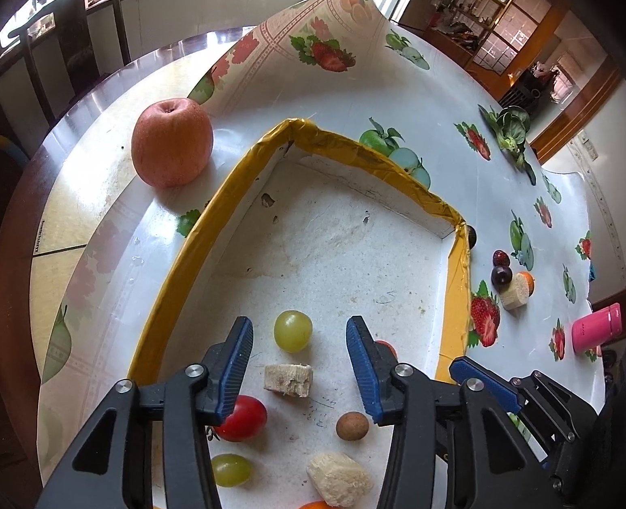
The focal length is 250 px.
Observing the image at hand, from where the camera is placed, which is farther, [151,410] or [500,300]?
[500,300]

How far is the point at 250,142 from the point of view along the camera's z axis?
0.688 feet

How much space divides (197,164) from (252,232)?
6.8cm

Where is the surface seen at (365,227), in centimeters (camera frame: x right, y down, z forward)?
(4.4, -2.3, 20.9)

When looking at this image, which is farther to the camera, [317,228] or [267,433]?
[317,228]

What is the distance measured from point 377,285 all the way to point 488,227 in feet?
0.661

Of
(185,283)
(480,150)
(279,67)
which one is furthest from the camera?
(480,150)

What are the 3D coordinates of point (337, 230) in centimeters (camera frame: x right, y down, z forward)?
(2.0, -1.9, 20.0)

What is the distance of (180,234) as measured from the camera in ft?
0.551

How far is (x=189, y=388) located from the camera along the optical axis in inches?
2.57

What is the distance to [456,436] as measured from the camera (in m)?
0.055

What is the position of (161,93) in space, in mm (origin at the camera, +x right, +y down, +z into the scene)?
(-220, -242, 261)

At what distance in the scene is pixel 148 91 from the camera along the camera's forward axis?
258 mm

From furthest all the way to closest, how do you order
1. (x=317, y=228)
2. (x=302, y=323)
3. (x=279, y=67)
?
(x=279, y=67) → (x=317, y=228) → (x=302, y=323)

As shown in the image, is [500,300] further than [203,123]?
Yes

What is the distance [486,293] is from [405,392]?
23.5 centimetres

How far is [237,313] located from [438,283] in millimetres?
174

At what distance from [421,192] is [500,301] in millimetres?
175

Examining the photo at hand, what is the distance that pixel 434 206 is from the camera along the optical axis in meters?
0.206

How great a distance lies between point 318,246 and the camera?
0.190 metres

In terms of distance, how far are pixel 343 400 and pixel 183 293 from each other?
126 mm

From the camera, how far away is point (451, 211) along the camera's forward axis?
201 millimetres

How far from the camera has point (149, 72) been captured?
0.277 metres
